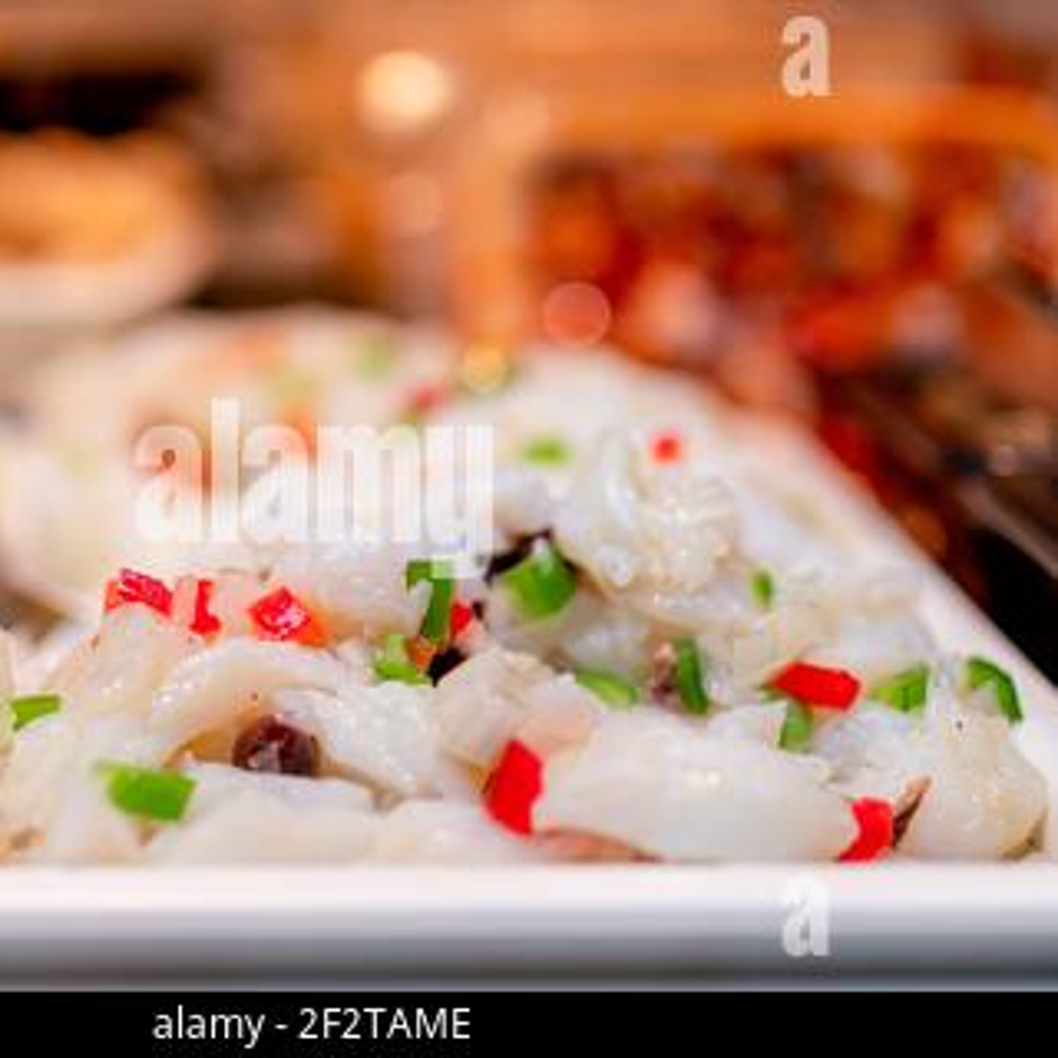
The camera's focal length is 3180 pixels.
[request] what length is the chopped green onion at x=147, y=791
[reply] 1.5 cm
[request] Give me a length estimate for the diced red bell pepper at x=818, y=686.
[reply] 1.5 cm
[request] Please give distance of the diced red bell pepper at x=818, y=686 from the white fish piece at x=692, y=795.
[reply] 6.5 cm
[request] Report the longest visible dimension of the white fish piece at x=692, y=795.
[reply] 4.9 cm
[request] distance camera the chopped green onion at x=147, y=791
[reply] 49.9 cm
